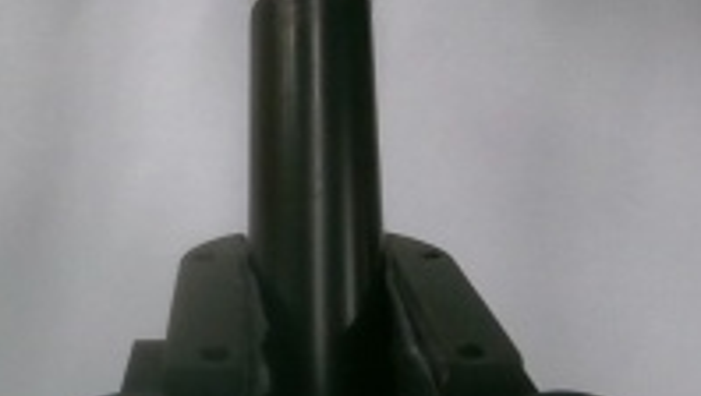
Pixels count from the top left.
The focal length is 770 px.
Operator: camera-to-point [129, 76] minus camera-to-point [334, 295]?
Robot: ~8.5 centimeters.
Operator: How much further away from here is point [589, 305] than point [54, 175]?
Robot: ~2.7 centimeters.
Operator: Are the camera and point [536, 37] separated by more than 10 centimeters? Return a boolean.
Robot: True
